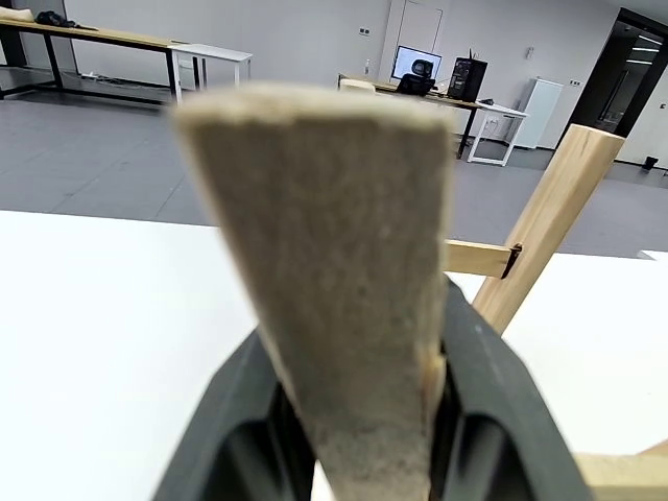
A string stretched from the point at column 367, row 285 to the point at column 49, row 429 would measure 11.0 inches.
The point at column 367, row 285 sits 1.9 inches from the camera.
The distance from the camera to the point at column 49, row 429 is 8.2 inches.
